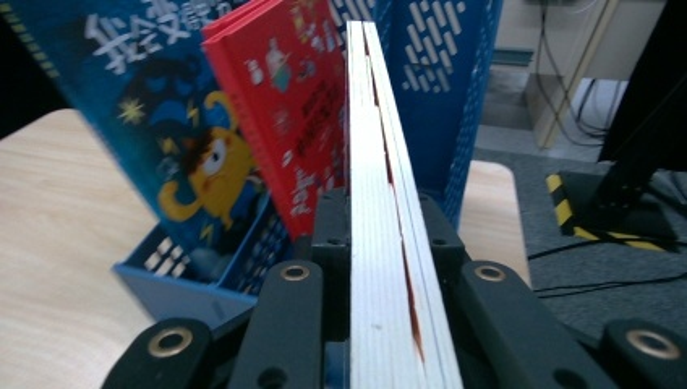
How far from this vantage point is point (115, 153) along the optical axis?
8.99 inches

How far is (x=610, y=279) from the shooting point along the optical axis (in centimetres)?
104.3

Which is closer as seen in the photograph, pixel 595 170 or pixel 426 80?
pixel 426 80

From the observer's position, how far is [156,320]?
308 mm

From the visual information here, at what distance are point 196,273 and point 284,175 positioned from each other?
5.25 inches

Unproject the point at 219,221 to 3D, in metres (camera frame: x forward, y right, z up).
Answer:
(0.314, -0.110, -0.024)

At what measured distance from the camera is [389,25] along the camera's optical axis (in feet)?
1.059

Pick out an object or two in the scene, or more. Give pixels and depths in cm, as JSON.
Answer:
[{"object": "blue book", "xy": [153, 98], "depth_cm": 24.9}, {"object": "red book", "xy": [284, 104], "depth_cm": 23.4}, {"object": "rack", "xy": [187, 287], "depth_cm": 24.7}]

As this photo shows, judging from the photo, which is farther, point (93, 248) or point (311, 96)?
point (93, 248)

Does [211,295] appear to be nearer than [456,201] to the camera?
Yes

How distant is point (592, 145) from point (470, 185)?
1.450 m

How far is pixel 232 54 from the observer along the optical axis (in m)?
0.184

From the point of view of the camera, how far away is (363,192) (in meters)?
0.087

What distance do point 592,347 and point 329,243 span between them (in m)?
0.053

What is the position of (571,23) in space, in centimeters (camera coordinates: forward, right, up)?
(121.3, 79.6, 59.5)

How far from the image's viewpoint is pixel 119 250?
0.397 m

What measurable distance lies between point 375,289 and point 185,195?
250mm

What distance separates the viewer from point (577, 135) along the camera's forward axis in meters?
1.572
